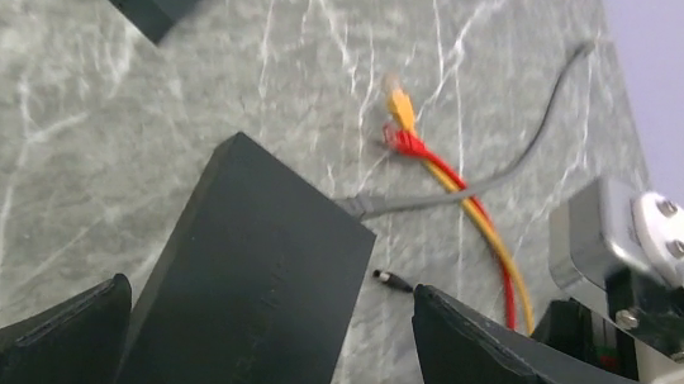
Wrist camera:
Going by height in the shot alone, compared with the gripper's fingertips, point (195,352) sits lower.
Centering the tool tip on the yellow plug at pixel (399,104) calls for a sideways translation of 77 millimetres to the right.
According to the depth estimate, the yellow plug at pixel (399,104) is 333 millimetres from the camera.
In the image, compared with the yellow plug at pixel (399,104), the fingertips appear lower.
